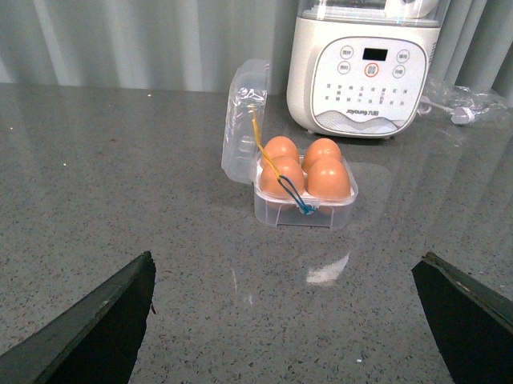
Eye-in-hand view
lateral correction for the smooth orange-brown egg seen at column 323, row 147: Right
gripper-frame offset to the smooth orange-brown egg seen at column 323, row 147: Right by 6.2 cm, down by 5.3 cm, forward by 23.7 cm
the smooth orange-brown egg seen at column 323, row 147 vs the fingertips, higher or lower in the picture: Higher
